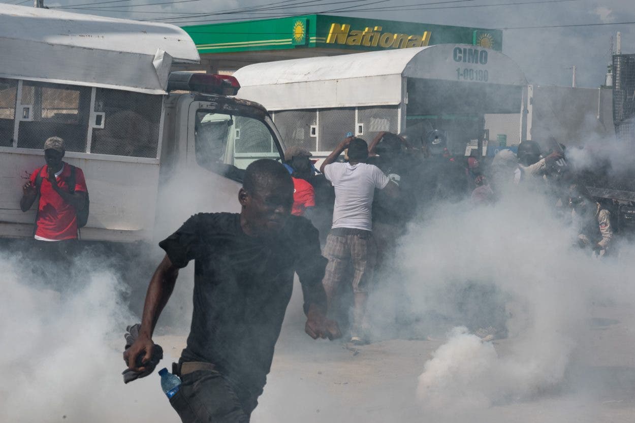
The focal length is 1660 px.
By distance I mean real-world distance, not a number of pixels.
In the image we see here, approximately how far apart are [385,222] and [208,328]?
29.8ft

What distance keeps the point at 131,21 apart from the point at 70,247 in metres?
2.46

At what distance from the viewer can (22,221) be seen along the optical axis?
1357 cm

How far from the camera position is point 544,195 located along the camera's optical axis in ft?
53.6

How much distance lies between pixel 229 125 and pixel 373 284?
2.01 metres

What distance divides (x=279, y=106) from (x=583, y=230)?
504 cm

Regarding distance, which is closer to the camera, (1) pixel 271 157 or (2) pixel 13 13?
(2) pixel 13 13

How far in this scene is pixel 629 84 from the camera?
21.5 metres

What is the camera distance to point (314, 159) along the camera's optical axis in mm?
22494

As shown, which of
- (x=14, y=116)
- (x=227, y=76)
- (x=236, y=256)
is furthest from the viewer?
(x=227, y=76)

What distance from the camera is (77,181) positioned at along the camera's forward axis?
534 inches

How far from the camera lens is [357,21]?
153 feet

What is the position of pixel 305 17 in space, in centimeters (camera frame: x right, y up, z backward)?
(-34, 527, -4499)

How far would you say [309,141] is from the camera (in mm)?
22525

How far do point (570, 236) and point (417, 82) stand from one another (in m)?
6.11

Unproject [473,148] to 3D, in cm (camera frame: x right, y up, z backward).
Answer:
(241, 97, -2563)

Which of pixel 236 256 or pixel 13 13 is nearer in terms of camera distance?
pixel 236 256

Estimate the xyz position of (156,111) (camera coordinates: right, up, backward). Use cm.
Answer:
(-139, 86, -1435)

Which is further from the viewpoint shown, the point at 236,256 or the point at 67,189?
the point at 67,189

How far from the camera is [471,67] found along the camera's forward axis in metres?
22.2

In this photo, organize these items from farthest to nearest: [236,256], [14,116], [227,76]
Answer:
[227,76] > [14,116] > [236,256]

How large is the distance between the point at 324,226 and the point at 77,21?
308cm

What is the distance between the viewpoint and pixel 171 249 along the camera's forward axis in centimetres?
619
